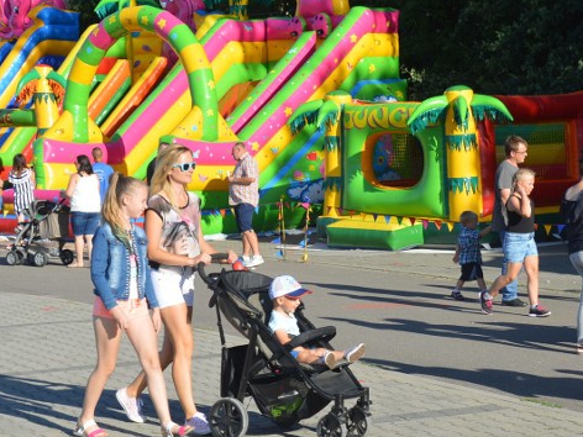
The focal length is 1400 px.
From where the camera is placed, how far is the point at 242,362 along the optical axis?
26.8 feet

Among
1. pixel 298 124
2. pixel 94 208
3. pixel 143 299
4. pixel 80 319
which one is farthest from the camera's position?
pixel 298 124

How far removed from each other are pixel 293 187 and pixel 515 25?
6116 millimetres

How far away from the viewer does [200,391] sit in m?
9.62

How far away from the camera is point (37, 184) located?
22.2m

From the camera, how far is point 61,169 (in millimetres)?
22435

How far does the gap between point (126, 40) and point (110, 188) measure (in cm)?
2128

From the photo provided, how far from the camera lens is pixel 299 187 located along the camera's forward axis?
21.8m

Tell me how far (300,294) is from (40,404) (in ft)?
7.31

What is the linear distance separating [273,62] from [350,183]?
18.6ft

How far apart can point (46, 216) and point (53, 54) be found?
14.8 meters

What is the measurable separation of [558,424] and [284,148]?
14.6 metres

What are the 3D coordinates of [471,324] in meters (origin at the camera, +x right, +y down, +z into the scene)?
(1.64, 0.96, 12.68)

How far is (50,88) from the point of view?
2373cm

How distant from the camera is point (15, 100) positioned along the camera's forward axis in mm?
30468

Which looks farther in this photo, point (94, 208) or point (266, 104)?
point (266, 104)

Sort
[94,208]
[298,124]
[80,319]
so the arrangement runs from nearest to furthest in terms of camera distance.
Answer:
1. [80,319]
2. [94,208]
3. [298,124]

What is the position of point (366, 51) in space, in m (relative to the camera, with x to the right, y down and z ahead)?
(1.26, -2.82, 23.56)

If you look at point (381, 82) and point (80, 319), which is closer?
point (80, 319)

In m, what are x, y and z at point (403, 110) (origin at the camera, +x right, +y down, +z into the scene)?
(1.55, -1.50, 19.35)

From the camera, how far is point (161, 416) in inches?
319

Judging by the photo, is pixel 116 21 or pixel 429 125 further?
pixel 116 21

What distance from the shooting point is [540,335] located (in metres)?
11.9
